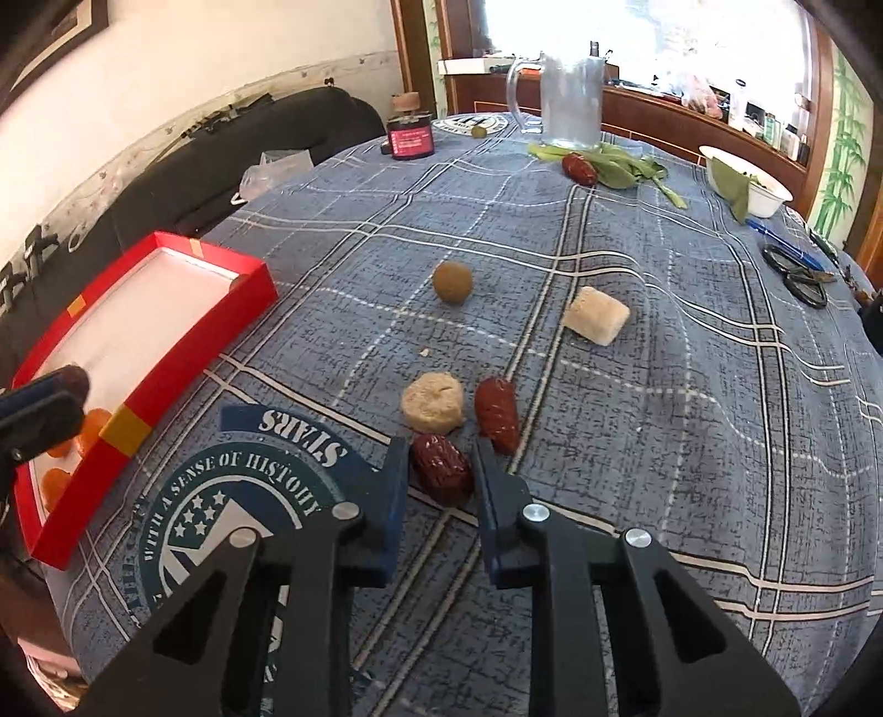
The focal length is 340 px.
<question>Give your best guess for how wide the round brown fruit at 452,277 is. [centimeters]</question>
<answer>2.1 centimeters</answer>
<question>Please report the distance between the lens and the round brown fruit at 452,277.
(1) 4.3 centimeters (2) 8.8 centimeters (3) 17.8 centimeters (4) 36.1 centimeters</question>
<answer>(3)</answer>
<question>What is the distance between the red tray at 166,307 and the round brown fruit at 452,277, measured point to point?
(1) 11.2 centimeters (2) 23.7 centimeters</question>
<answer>(2)</answer>
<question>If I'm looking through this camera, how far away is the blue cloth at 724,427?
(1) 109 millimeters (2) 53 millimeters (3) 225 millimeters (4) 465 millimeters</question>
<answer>(1)</answer>
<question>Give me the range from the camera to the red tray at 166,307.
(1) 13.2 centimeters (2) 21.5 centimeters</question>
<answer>(2)</answer>
